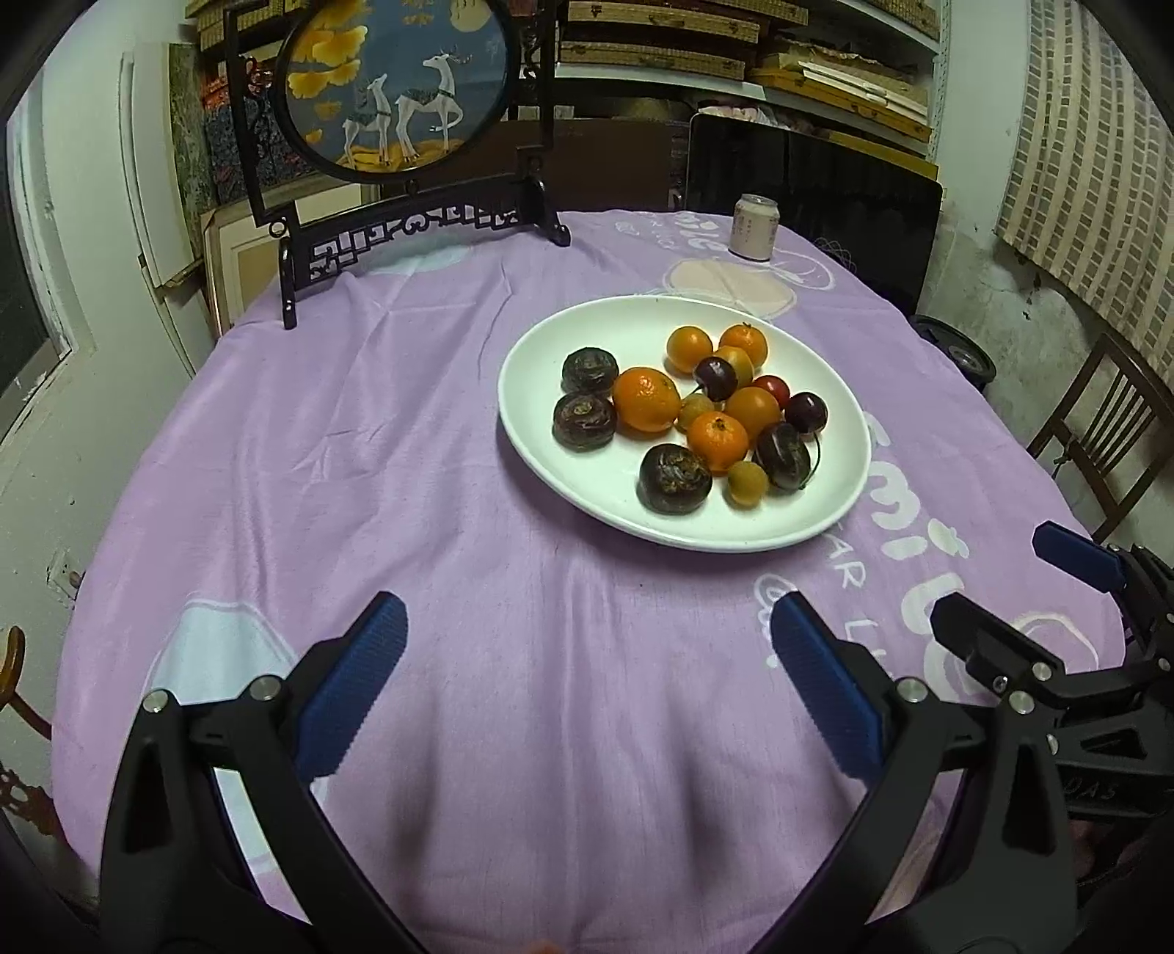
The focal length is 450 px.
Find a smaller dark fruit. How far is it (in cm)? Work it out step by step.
Pixel: (585, 419)
Opposite edges: (553, 421), (616, 421)
Size in the image = 616 − 553 = 63 px
Physical size ≈ 3.9 cm
Depth = focal length × physical size / size in the image = 450 × 3.9 / 63 = 27.9 cm
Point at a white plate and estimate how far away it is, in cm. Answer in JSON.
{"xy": [633, 326], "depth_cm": 36.9}
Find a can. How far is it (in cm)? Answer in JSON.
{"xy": [756, 213], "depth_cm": 51.6}
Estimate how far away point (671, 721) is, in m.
0.175
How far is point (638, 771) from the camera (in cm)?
15.8
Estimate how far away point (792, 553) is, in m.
0.239
